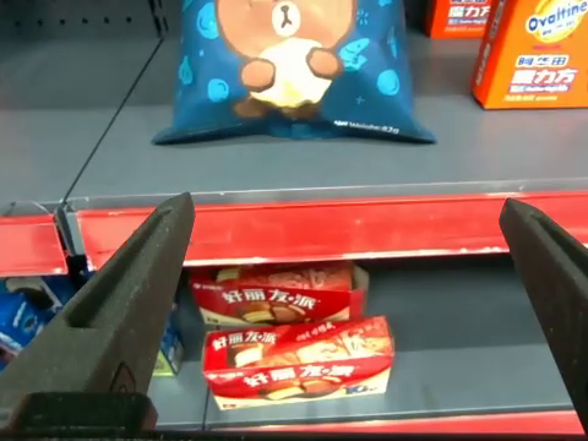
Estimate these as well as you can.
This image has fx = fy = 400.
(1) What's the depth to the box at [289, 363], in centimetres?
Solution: 50.0 centimetres.
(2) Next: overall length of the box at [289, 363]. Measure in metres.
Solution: 0.237 metres.
